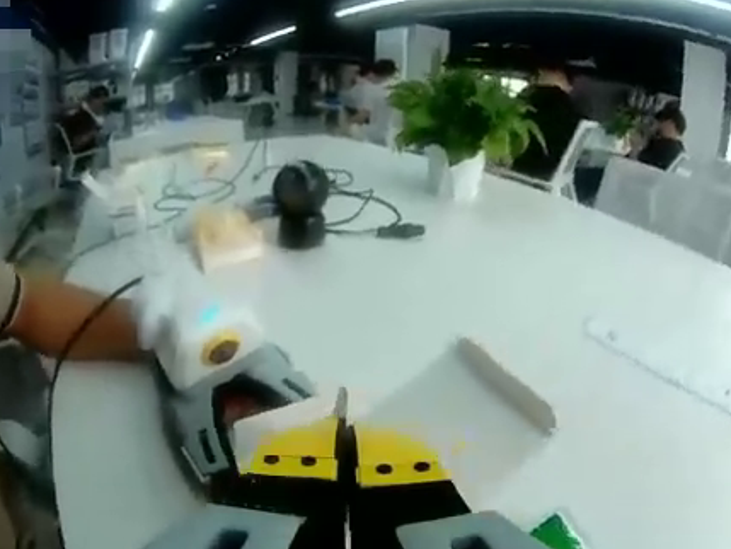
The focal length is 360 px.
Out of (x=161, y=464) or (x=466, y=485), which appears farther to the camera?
(x=161, y=464)

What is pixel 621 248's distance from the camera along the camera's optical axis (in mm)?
642

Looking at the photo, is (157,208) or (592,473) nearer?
(592,473)

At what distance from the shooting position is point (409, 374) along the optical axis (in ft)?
1.148

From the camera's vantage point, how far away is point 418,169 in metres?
1.155

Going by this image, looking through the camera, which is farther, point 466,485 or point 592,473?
point 592,473

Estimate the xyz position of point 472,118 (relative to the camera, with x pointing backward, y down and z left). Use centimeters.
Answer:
(-69.2, -32.8, -23.1)

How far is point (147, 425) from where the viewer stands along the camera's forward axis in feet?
0.862

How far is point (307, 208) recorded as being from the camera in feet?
1.815

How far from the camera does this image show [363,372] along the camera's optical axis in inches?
13.82

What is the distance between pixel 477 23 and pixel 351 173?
440.9cm

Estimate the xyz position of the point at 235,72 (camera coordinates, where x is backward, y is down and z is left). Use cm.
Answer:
(-431.0, -284.8, 184.9)

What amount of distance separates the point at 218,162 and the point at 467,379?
121.9 cm

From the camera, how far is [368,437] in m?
0.094

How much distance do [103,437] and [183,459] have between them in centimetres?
8.8

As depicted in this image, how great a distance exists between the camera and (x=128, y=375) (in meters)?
0.311

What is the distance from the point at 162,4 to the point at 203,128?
243.6 centimetres

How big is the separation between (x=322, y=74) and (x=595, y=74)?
3675mm

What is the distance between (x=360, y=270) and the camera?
537 millimetres

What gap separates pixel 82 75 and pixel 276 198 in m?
4.942

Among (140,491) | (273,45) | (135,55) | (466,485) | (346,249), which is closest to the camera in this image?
(466,485)

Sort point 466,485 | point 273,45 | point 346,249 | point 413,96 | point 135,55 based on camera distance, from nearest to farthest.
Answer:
point 466,485, point 346,249, point 413,96, point 135,55, point 273,45

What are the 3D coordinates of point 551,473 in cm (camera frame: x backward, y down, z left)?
(-23.7, 16.7, -15.2)
